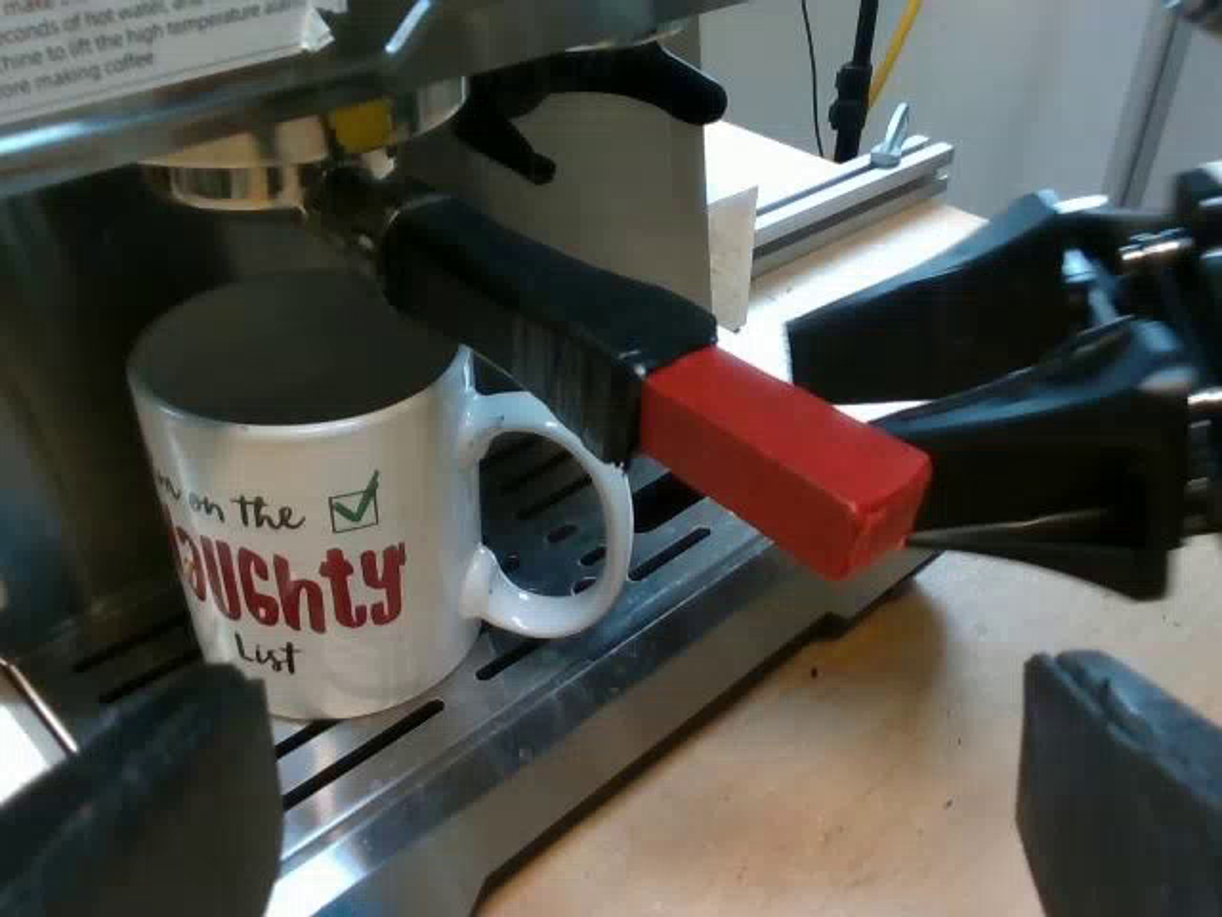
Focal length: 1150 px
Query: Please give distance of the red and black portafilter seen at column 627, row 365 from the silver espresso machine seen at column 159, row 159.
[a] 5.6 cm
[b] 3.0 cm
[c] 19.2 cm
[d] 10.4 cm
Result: [d]
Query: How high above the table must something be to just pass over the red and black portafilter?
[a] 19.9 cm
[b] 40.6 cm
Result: [a]
